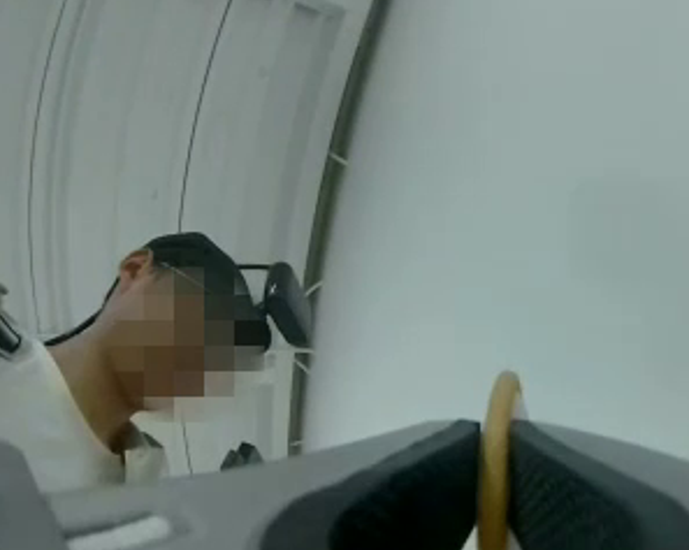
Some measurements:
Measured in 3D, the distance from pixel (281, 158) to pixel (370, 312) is 0.86 m.
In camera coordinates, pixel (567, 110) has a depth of 0.59 m.
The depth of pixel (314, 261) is 1.89 m.
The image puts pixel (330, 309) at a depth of 1.77 m.
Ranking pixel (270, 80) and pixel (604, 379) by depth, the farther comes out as pixel (270, 80).
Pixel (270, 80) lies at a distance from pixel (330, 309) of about 1.11 m.
